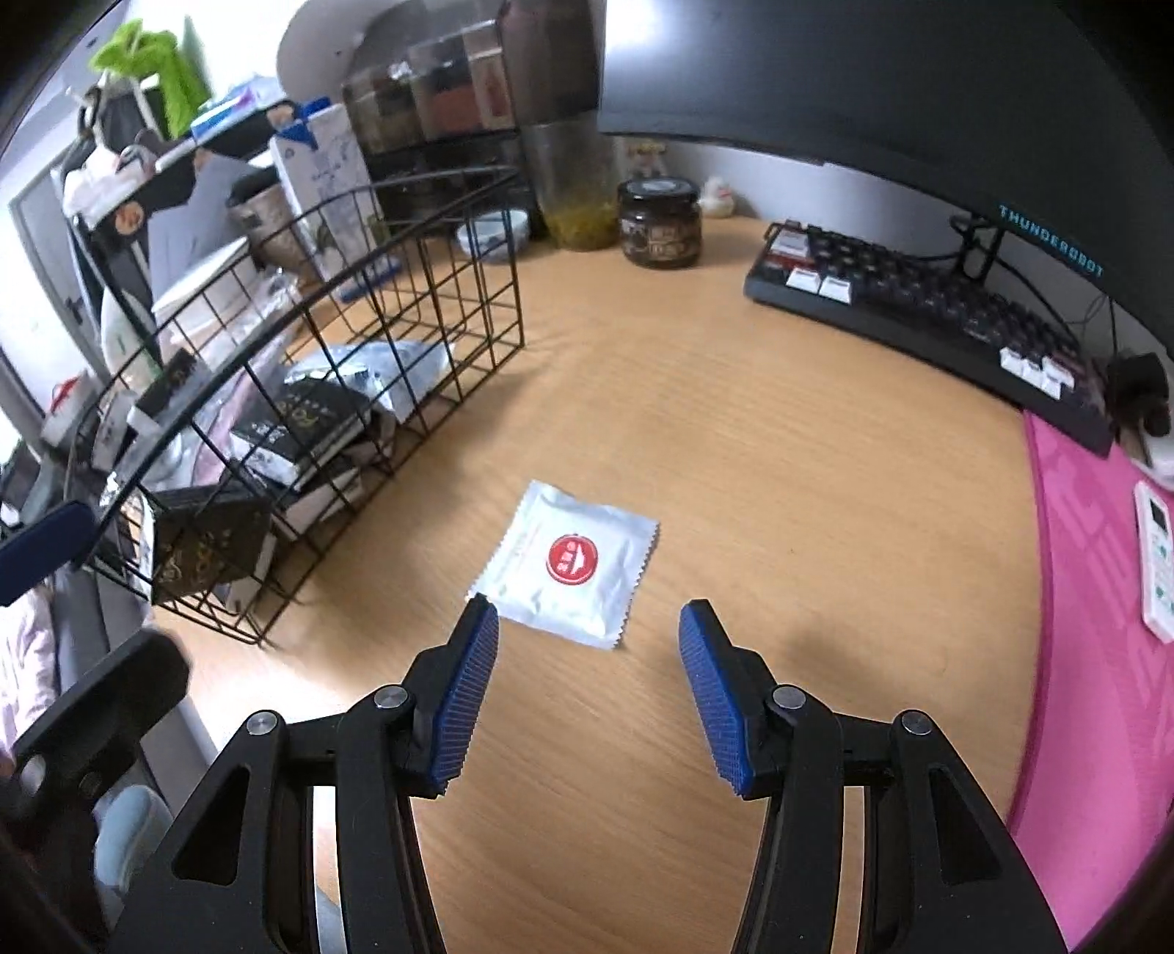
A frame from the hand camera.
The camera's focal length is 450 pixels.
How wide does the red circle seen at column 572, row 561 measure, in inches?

~0.8 in

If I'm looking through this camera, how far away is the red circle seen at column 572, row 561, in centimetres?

~18.6 cm

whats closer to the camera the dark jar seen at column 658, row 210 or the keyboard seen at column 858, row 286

the keyboard

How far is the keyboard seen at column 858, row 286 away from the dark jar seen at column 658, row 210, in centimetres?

~15.5 cm

